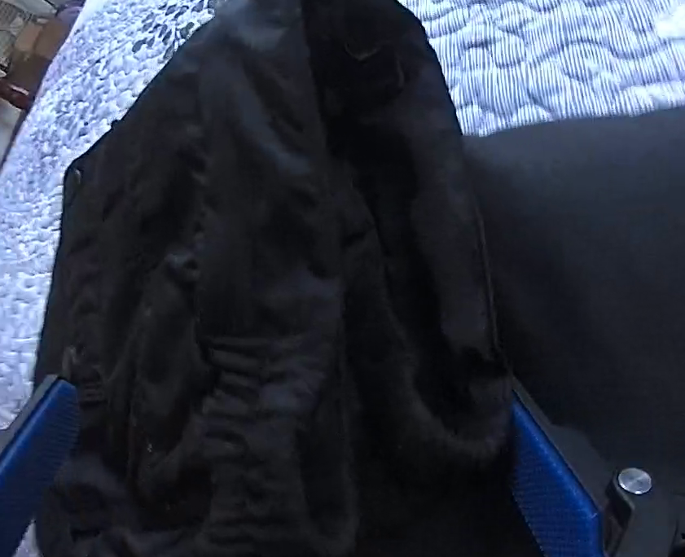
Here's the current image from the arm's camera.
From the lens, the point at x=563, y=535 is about 7.7 centimetres away.
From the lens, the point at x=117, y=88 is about 47.2 centimetres away.
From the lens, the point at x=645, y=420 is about 12.5 centimetres away.
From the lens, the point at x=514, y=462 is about 10.4 centimetres away.
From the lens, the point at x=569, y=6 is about 19.4 centimetres away.
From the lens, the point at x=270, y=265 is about 11.4 centimetres away.
